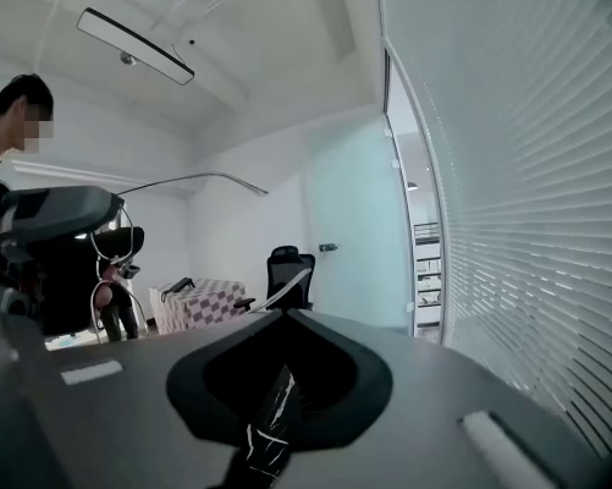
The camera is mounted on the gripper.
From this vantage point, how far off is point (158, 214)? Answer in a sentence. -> Looking through the camera, point (158, 214) is about 2.68 m away.
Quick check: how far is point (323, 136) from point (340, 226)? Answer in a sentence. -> The 3D distance between point (323, 136) and point (340, 226) comes to 1.19 m.
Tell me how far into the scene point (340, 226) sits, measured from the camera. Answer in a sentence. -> Point (340, 226) is at a depth of 2.15 m.
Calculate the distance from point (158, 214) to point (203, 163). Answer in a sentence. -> The actual distance between point (158, 214) and point (203, 163) is close to 1.29 m.
